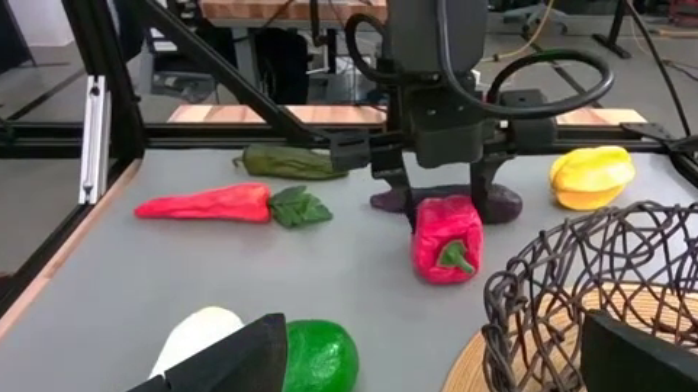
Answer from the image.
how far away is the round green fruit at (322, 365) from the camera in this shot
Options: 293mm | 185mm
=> 293mm
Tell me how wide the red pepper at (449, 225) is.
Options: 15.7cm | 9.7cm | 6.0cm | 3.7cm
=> 6.0cm
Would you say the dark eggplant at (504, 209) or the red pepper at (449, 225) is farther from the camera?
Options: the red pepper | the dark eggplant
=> the dark eggplant
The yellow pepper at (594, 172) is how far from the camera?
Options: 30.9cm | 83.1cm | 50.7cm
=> 50.7cm
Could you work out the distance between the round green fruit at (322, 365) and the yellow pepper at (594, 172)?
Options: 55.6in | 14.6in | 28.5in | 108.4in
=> 14.6in
